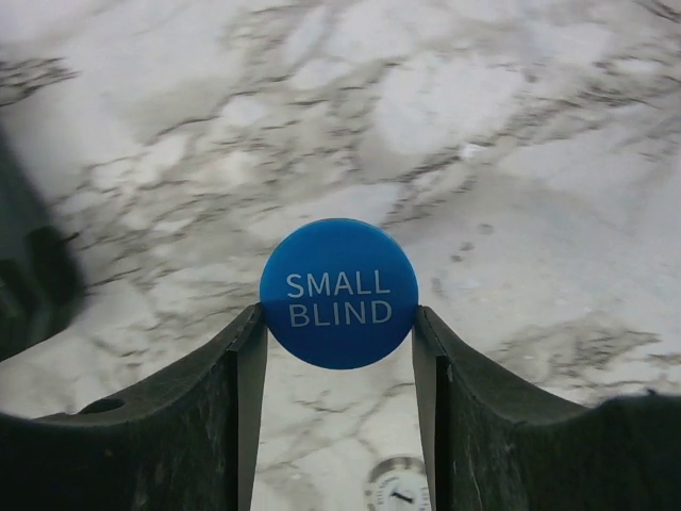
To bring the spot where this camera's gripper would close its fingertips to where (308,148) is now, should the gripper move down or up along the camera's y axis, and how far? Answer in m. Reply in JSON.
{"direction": "up", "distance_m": 0.070}

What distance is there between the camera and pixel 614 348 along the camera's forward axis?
0.723 feet

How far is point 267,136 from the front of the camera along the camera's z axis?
0.716ft

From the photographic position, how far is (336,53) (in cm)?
20.7

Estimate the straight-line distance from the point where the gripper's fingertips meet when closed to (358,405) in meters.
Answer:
0.110

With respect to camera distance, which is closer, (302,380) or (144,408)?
(144,408)

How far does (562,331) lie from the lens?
22.1 centimetres

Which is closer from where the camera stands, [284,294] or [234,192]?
[284,294]

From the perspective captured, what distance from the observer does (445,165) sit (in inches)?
8.34

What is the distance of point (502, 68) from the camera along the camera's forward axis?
200mm

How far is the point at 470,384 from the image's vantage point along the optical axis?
0.082 metres

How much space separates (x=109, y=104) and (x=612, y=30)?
23.0 centimetres

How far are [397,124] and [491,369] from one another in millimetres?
146

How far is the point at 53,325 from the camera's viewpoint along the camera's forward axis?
21.5 cm

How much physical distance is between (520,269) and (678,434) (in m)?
0.197

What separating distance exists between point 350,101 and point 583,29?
105 millimetres

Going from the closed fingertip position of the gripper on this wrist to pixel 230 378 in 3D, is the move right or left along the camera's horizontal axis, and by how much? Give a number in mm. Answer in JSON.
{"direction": "left", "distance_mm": 24}

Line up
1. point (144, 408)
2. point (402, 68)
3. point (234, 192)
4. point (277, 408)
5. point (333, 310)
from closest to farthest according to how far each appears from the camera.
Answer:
point (144, 408) → point (333, 310) → point (402, 68) → point (234, 192) → point (277, 408)

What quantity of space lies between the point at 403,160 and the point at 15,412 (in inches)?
10.12

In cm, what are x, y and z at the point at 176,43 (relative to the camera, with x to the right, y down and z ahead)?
(-7.5, -9.7, 21.4)

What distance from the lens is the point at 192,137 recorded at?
0.222 metres

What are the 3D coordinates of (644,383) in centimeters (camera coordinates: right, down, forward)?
(15.2, 6.4, 22.2)

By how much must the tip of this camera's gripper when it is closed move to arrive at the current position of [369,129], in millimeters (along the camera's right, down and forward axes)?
(12, -78, 63)

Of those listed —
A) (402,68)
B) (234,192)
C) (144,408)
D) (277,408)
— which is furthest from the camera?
(277,408)

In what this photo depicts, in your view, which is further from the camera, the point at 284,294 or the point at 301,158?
the point at 301,158

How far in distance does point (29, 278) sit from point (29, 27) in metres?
0.118

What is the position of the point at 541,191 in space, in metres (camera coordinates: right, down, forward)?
(0.093, -0.030, 0.209)
